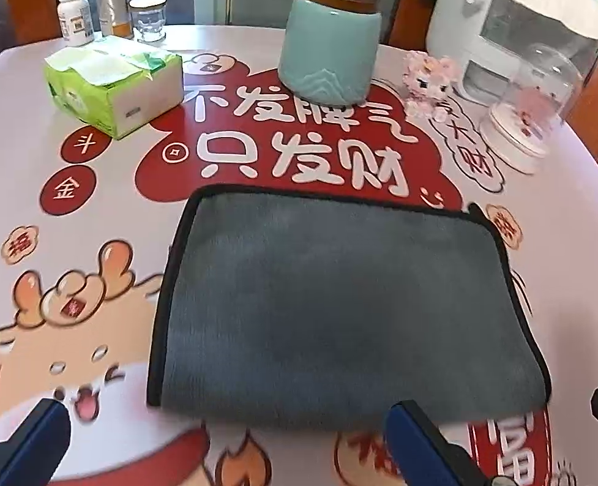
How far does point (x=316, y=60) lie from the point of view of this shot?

381 mm.

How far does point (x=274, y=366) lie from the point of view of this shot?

216 mm.

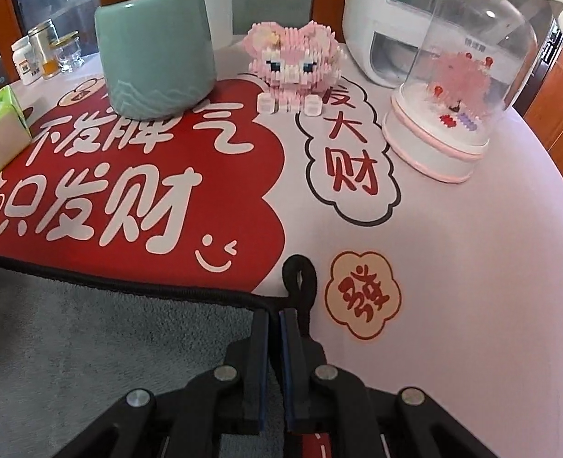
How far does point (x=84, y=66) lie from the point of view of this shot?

332 mm.

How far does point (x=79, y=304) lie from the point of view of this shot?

127 mm.

